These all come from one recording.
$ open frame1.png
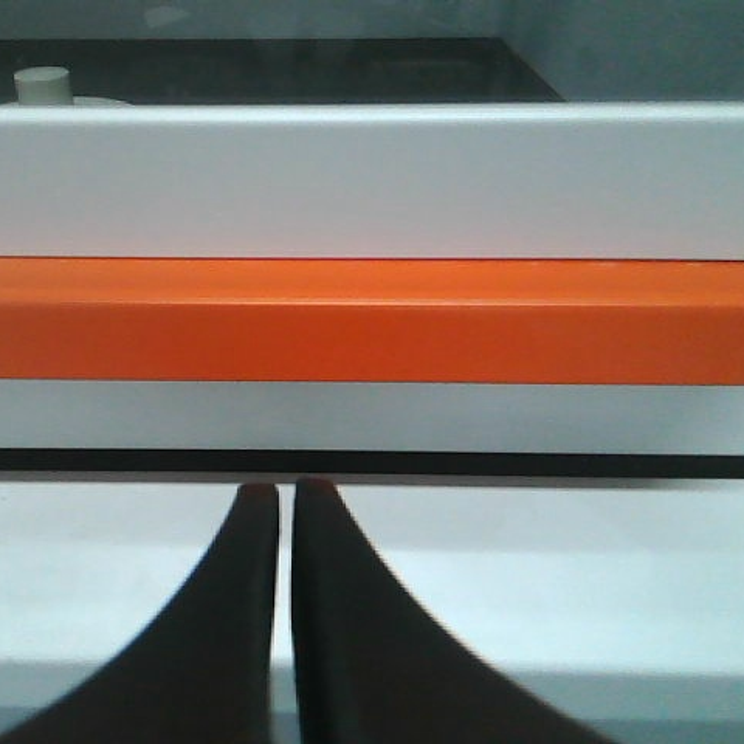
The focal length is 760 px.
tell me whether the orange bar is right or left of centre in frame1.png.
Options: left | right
left
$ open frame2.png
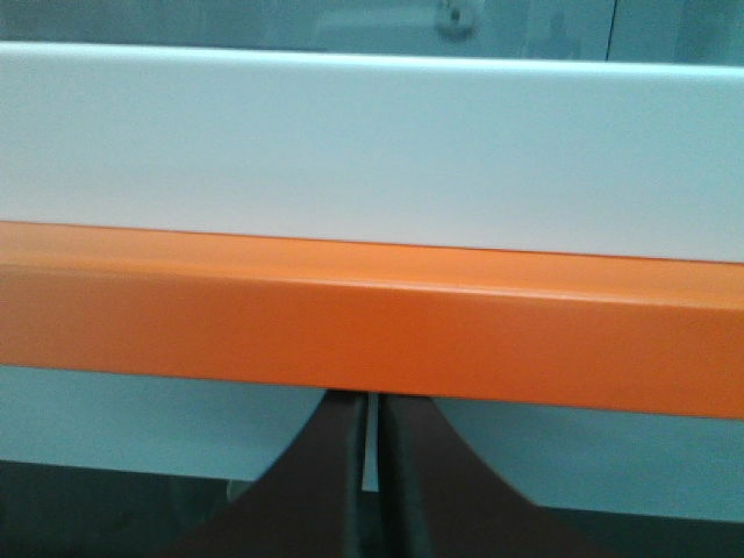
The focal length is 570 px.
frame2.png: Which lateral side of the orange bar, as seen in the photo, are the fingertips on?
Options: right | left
left
